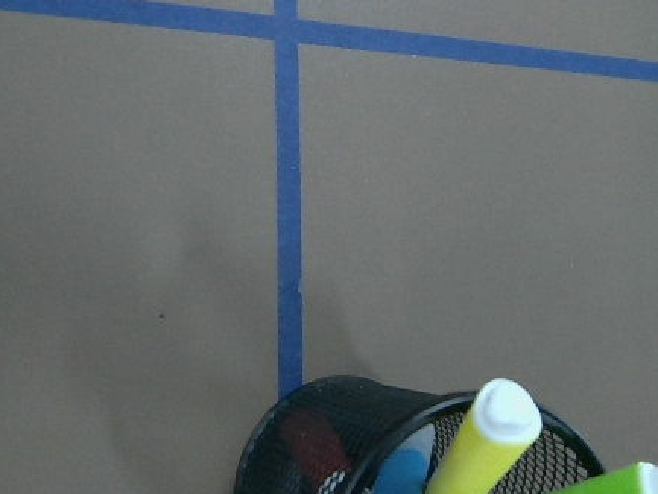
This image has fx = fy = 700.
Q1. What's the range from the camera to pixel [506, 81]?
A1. 31.4 centimetres

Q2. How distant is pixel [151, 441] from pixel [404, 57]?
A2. 18.3 centimetres

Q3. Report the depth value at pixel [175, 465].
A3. 24.8 centimetres

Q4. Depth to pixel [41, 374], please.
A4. 23.5 centimetres

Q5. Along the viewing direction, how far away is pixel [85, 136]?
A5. 24.6 centimetres

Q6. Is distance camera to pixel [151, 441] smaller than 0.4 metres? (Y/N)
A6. Y

